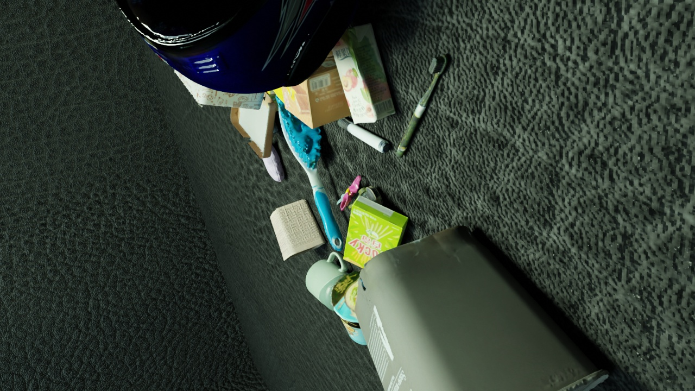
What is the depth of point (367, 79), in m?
0.637
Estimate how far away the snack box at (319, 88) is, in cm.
72.7
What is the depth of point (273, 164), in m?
1.169
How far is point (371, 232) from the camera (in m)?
0.790
